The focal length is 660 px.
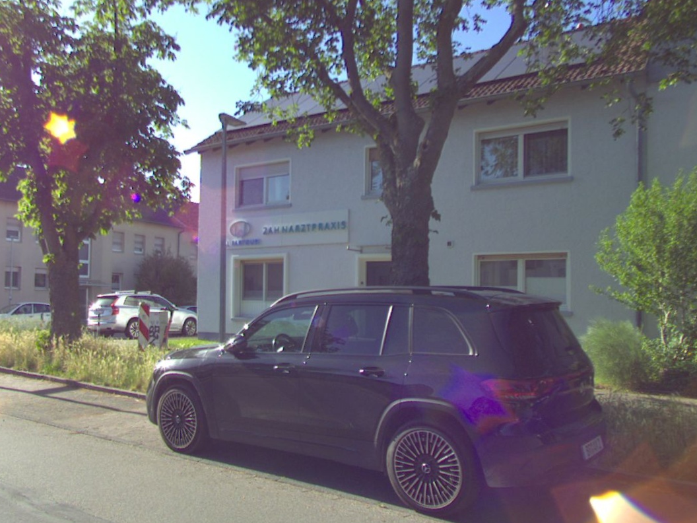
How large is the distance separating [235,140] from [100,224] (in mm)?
7025

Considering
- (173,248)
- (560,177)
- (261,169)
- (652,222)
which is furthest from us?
(173,248)

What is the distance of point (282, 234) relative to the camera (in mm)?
19193

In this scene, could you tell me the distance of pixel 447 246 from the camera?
16.8 meters

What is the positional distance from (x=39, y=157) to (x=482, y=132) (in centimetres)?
1021

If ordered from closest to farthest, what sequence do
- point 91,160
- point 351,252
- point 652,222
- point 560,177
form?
point 91,160 → point 652,222 → point 560,177 → point 351,252

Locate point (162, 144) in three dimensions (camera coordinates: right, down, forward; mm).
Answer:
(-4035, -2464, 13884)

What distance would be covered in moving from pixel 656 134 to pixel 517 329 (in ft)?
36.8

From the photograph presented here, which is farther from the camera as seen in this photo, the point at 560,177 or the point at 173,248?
the point at 173,248

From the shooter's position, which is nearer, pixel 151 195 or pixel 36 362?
pixel 36 362

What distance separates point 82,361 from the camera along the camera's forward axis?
11705 millimetres

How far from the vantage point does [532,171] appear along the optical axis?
16.2 meters

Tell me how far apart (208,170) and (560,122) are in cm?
1058

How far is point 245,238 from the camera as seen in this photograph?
19882 mm

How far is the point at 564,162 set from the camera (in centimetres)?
1581

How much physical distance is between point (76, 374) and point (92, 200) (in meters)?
3.59

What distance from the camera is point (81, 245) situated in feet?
44.5

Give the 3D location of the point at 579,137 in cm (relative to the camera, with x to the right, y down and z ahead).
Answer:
(498, -263, 1540)

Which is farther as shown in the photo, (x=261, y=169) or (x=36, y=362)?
(x=261, y=169)

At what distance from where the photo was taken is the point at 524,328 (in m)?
4.99

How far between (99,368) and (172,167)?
4.37 metres

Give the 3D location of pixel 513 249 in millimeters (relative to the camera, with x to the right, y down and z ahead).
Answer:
(3738, -269, 15968)

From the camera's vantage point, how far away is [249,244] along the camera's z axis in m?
19.8
